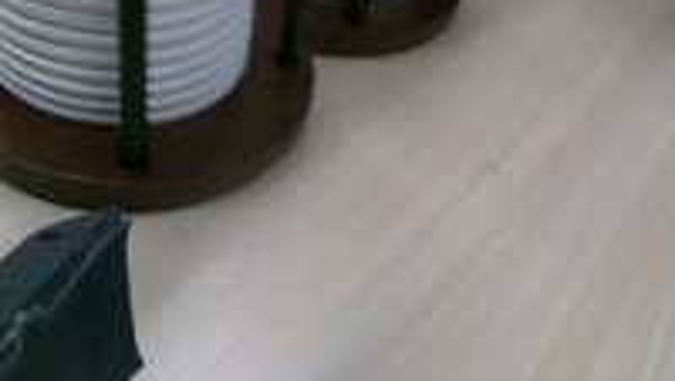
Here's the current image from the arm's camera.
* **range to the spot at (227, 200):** 20.1 cm.
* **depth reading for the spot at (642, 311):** 20.0 cm.
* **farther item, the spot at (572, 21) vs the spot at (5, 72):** The spot at (572, 21).
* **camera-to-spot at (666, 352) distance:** 19.1 cm.
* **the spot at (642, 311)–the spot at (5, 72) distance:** 18.3 cm.
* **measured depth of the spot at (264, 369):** 16.7 cm.
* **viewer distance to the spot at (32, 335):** 7.1 cm.
